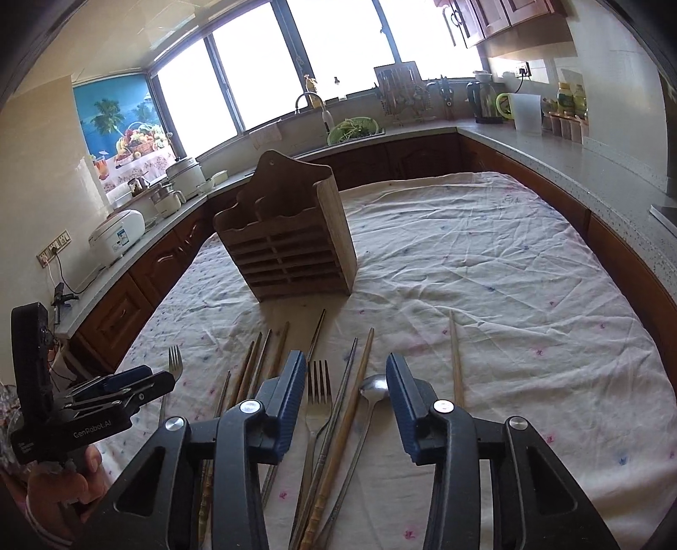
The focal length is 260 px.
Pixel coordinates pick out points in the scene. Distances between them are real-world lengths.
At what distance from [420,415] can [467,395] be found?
133 mm

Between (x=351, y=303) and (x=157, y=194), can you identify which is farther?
(x=157, y=194)

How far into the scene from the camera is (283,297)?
350 millimetres

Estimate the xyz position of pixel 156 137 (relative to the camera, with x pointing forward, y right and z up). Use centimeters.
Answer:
(151.9, -162.3, 132.4)

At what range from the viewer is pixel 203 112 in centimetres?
160.2

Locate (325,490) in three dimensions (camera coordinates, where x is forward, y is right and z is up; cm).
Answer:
(14.8, -1.4, -14.5)

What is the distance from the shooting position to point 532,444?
5.3 centimetres

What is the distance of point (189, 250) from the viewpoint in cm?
120.6

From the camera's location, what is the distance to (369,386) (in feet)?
0.69

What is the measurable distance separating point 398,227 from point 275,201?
0.21 meters

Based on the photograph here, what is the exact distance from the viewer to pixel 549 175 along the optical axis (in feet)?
1.20

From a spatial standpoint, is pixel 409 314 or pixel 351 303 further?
pixel 351 303

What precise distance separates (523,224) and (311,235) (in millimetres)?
315

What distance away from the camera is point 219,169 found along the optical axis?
1.77m

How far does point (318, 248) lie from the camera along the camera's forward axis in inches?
11.08

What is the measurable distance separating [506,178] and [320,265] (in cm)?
45.9

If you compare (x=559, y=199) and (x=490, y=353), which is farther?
(x=559, y=199)

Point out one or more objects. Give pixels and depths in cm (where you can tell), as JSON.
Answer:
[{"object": "green colander", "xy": [353, 126], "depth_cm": 127.2}, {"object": "rice cooker", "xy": [116, 236]}, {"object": "lone fork", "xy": [174, 364], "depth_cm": 29.8}, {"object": "spoon", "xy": [375, 387], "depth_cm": 20.6}, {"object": "wooden utensil holder", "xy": [292, 249], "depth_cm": 29.1}, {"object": "single chopstick", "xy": [456, 360], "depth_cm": 20.3}]
